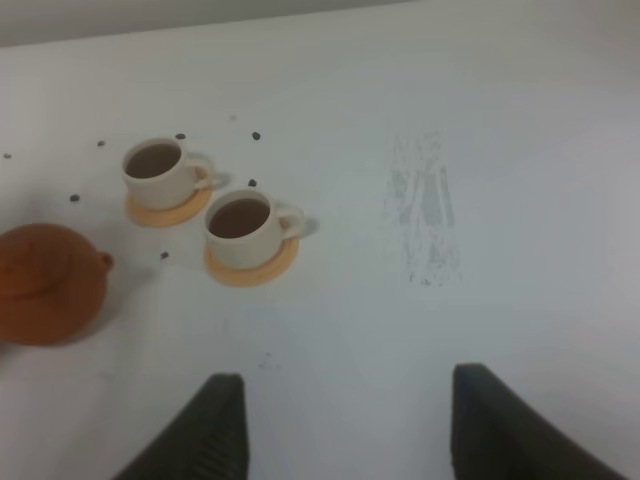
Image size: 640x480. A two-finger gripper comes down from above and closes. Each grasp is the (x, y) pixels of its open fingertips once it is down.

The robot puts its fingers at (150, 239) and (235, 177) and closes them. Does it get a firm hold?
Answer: No

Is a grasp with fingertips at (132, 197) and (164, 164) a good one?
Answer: No

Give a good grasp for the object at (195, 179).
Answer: [[122, 209], [203, 157]]

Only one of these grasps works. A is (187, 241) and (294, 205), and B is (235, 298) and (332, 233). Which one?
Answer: A

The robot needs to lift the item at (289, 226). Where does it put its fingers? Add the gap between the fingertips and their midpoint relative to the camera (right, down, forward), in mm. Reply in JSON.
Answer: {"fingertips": [[208, 270], [311, 214]], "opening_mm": 89, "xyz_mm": [-42, -2, 453]}

